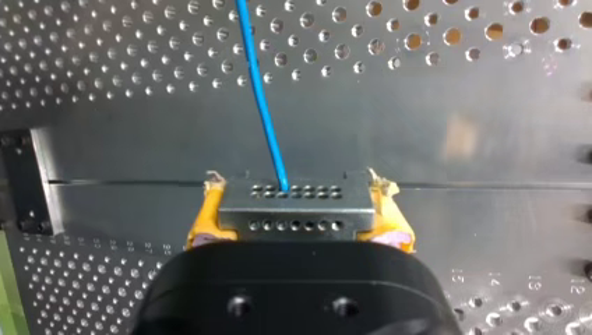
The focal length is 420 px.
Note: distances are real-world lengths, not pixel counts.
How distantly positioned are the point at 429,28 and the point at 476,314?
0.543 feet

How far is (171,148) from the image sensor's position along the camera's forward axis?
1.031ft

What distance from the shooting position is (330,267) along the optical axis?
0.080 m

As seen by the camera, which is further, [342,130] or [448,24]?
[342,130]

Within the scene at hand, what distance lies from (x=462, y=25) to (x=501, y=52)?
0.024 meters

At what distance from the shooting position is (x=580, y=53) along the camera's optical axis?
0.198m

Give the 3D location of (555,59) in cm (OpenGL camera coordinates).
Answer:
(12.6, 5.5, -20.3)

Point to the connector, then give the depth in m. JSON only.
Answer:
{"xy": [293, 218], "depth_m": 0.112}

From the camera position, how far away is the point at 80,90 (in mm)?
339

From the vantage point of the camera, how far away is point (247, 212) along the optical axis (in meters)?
0.112

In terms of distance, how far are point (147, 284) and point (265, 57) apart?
0.721ft

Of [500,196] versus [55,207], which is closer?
[500,196]

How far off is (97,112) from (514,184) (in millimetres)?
303

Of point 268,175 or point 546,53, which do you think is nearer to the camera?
point 546,53

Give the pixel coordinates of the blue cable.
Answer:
(263, 98)

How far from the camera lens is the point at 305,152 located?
0.269 m

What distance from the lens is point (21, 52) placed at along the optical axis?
1.171ft

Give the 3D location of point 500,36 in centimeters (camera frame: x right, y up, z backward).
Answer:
(10.3, 6.8, -21.0)

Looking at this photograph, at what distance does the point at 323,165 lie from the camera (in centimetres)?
26.6
